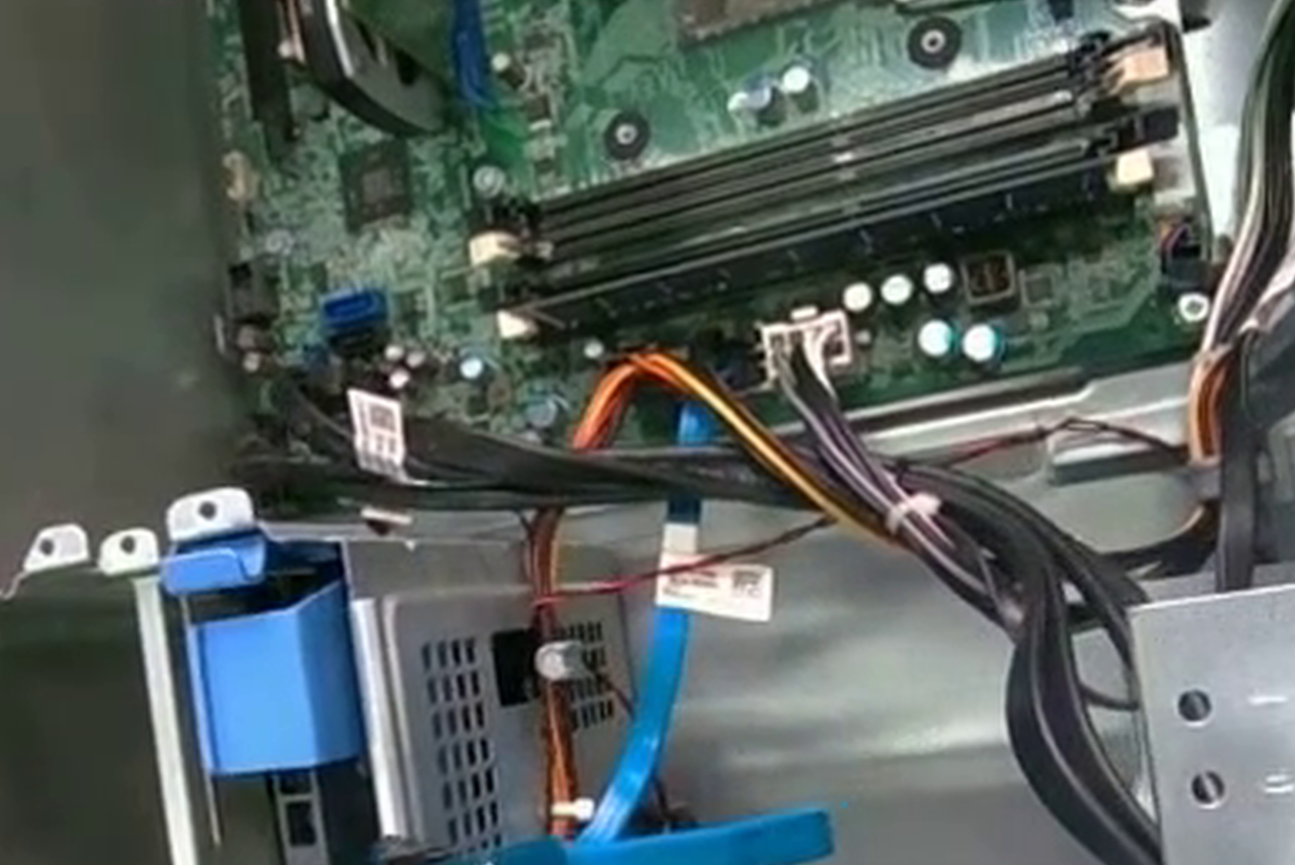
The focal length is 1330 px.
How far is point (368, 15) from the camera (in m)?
0.30
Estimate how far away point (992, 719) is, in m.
0.32
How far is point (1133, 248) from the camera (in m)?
0.29
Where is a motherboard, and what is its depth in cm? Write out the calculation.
Location: (605, 75)
Edge pixels: (221, 115), (1183, 115)
Span in the image = 1183 − 221 = 962 px
True span ≈ 25.1 cm
Distance from the camera = focal length × true span ÷ span in the image = 1330 × 25.1 ÷ 962 = 34.7 cm
